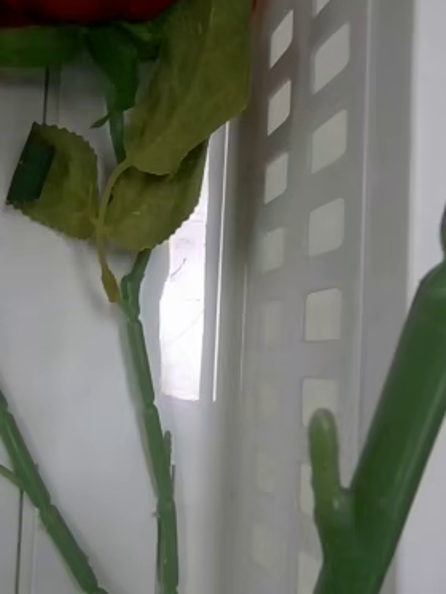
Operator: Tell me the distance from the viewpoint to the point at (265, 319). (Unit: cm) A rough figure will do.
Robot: 21
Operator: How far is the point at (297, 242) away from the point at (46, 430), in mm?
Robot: 106
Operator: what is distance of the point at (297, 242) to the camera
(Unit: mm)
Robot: 196
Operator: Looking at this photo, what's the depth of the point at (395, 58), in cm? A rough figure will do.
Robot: 15
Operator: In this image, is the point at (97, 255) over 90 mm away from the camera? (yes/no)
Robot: Yes.
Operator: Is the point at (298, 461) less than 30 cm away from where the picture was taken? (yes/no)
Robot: Yes.
